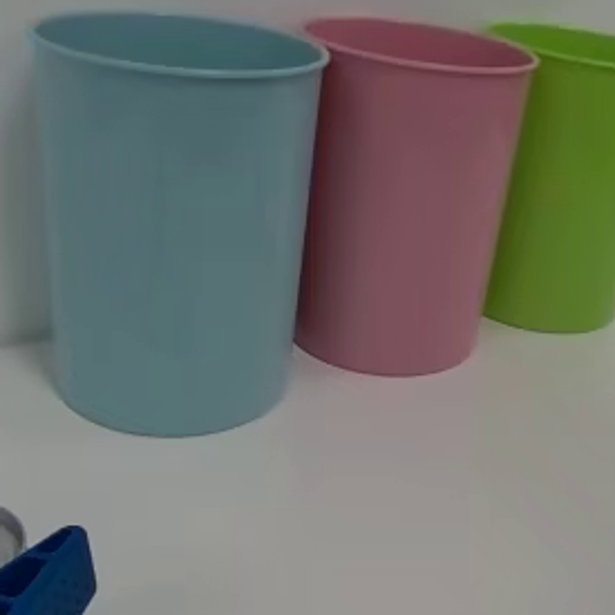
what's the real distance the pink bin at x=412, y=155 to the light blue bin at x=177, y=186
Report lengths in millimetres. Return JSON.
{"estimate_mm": 157}
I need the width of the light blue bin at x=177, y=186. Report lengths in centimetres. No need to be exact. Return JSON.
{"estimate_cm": 14}
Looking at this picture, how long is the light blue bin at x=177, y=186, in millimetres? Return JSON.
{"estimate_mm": 266}
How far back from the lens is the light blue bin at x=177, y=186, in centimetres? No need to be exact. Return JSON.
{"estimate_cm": 46}
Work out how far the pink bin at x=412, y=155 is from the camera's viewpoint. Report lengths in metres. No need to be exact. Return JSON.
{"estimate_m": 0.55}
